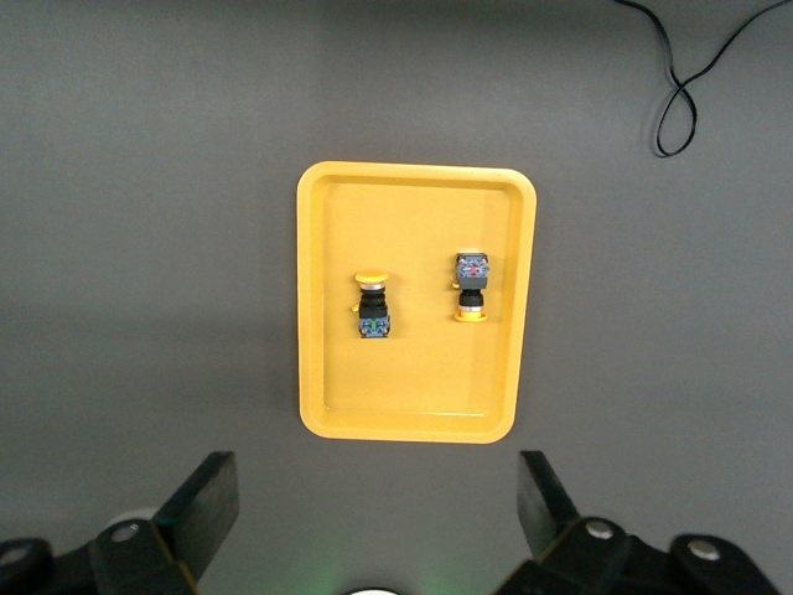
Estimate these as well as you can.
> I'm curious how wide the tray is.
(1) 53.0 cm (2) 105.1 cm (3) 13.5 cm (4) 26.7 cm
4
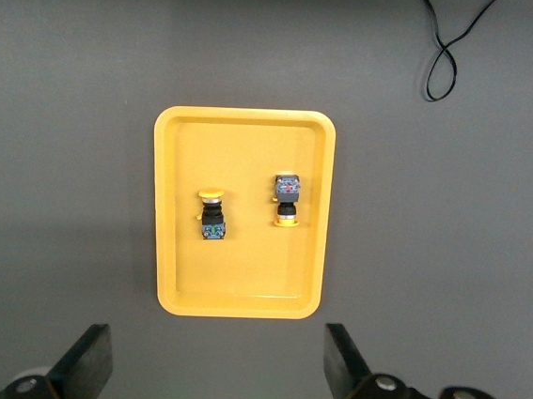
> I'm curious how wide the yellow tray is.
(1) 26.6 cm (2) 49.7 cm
1
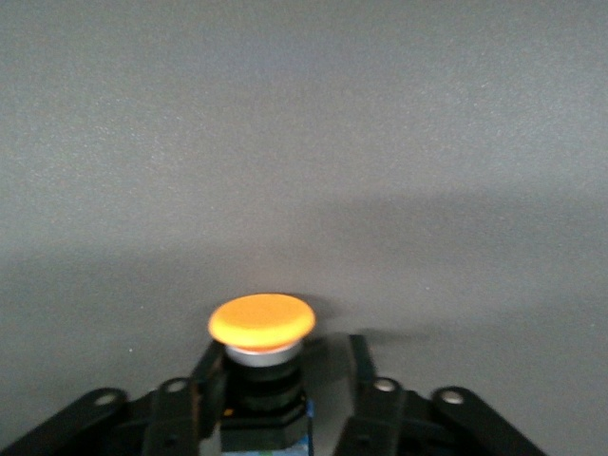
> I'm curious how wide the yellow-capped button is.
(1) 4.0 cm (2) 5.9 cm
1
